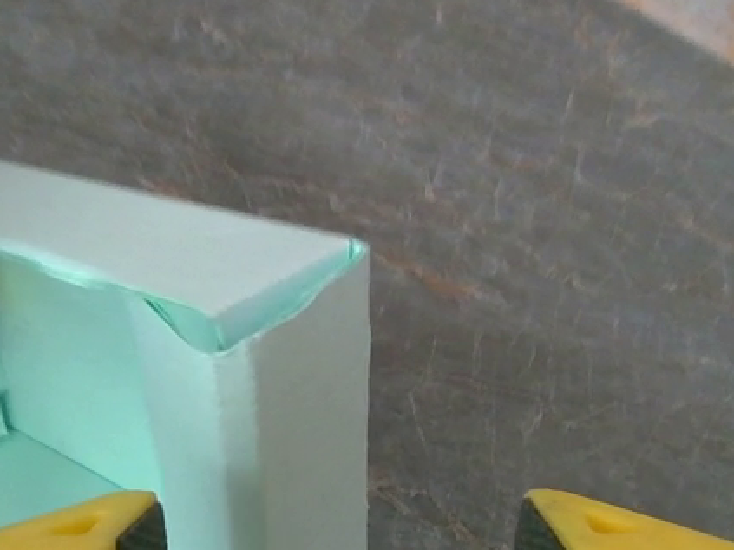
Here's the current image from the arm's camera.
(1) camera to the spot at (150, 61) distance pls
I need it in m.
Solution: I'd say 0.389 meters.
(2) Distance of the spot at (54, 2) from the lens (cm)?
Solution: Close to 41.3 centimeters.
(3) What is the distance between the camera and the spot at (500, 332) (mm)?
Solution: The spot at (500, 332) sits about 307 millimeters away.
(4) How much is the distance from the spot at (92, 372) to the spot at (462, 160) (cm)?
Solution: It's about 22.9 centimeters.
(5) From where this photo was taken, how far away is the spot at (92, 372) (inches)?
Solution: Roughly 7.7 inches from the viewpoint.
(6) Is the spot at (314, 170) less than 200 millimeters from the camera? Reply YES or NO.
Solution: NO.
